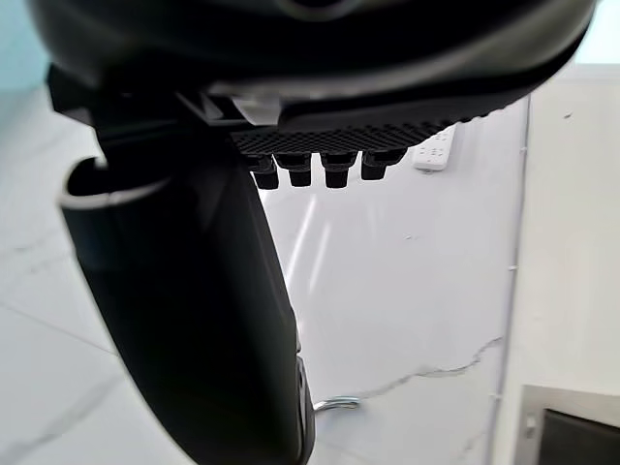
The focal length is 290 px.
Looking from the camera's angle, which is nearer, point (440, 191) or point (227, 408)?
point (227, 408)

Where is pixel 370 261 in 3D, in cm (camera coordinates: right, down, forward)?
(11.2, 5.2, 61.1)

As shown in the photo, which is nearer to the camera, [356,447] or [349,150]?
[349,150]

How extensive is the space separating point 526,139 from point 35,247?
137.8cm

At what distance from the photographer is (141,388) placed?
0.057 meters

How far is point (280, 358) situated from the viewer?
0.233 feet

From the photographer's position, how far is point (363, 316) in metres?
0.572

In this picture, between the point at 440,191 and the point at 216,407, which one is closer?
the point at 216,407

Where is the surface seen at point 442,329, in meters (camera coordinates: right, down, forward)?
(0.225, 0.169, 0.526)

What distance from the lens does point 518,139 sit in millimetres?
624

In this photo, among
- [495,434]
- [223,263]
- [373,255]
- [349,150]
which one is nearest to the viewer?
[223,263]

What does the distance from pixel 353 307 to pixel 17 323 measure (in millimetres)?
935

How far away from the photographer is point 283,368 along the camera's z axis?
0.073 m

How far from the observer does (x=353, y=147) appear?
8.3cm

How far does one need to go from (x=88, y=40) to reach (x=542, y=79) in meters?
0.084

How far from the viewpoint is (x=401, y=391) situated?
0.505 m

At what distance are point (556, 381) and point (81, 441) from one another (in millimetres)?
885

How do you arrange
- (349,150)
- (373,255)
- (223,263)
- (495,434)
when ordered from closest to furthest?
1. (223,263)
2. (349,150)
3. (495,434)
4. (373,255)

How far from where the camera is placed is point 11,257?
90.7 centimetres

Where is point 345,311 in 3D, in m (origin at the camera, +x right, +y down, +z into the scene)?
(0.056, 0.151, 0.585)

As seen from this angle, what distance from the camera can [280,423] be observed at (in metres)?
0.074

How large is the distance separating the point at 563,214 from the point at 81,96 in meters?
0.586

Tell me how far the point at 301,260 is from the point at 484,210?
0.393 meters
